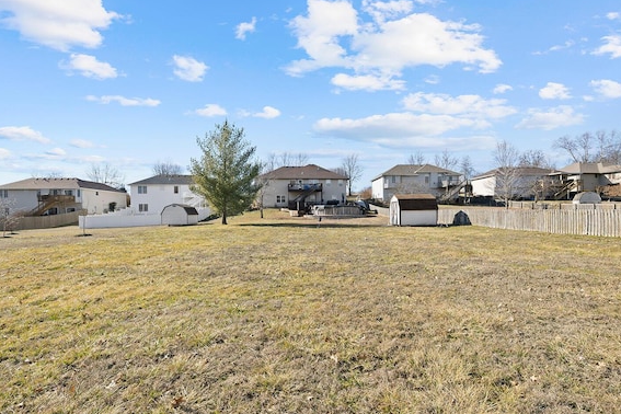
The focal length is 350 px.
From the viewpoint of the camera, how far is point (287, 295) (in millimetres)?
7882

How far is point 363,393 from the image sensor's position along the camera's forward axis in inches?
152

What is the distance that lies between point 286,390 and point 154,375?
1.69 meters

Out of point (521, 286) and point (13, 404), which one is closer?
point (13, 404)

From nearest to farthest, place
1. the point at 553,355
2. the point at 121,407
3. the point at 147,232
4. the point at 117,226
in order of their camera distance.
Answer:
the point at 121,407 → the point at 553,355 → the point at 147,232 → the point at 117,226

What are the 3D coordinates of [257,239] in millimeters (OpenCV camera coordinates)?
(-2878, 1788, 19337)

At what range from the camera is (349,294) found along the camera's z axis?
789 cm

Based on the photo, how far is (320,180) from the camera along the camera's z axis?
5735 centimetres

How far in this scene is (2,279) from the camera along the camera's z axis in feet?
32.3

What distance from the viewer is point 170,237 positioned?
20.9m

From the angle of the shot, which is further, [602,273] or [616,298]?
[602,273]

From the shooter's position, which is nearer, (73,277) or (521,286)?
(521,286)

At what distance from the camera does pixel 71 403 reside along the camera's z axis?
3789 mm

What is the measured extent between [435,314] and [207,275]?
638 cm

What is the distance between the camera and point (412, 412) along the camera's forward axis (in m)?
3.50

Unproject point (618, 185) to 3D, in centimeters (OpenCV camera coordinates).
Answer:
(4756, -327, 5282)

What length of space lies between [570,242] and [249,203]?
2371 cm

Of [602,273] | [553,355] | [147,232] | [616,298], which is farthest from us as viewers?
[147,232]

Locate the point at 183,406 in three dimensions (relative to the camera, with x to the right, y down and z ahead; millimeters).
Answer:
(-1319, 2082, 3682)

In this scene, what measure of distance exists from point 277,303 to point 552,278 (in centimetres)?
724

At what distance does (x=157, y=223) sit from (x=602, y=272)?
38450mm

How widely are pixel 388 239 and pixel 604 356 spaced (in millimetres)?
14536

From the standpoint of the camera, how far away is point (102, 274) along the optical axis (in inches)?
408
